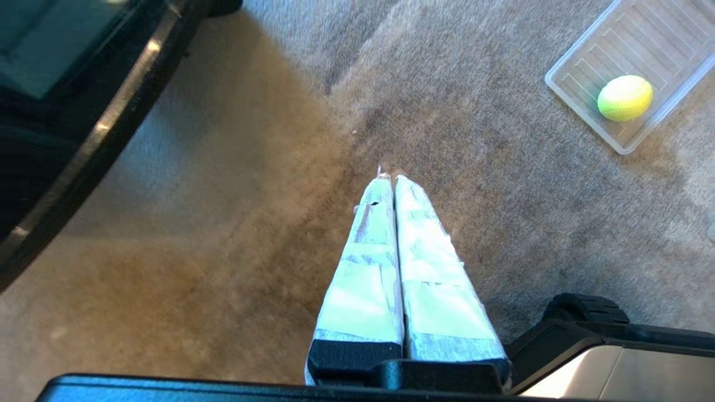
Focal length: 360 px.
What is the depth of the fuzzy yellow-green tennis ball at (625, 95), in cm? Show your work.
True size ≈ 6.6 cm
Edge pixels: (625, 75), (625, 120)
Apparent size = 120 - 75 = 45 px
Depth = focal length × true size / apparent size = 360 × 6.6 / 45 = 52.8 cm
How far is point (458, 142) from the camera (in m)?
0.576
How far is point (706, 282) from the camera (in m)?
0.584
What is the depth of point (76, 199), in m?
0.145
